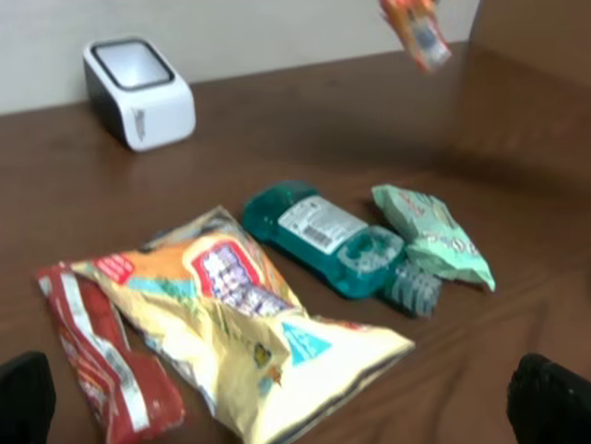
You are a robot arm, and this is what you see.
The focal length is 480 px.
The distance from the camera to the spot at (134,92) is 503 millimetres.
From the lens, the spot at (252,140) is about 578 millimetres away.
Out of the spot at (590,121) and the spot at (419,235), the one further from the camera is the spot at (590,121).
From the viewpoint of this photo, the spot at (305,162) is 550 millimetres away.
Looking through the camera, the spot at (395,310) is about 383 millimetres away.
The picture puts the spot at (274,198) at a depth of 417 millimetres.
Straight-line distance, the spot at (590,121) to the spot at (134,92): 684 millimetres.
